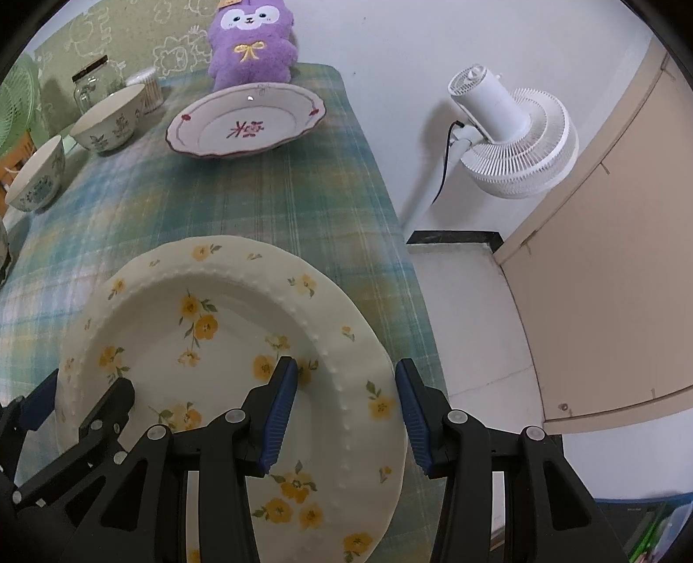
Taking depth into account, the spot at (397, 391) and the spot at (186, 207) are 22 centimeters apart.
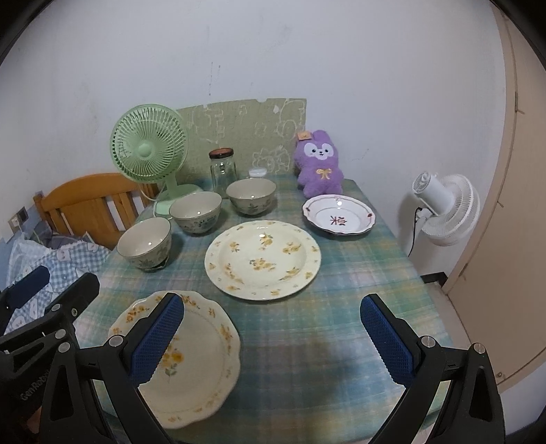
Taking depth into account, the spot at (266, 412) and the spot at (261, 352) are 9 centimeters apart.
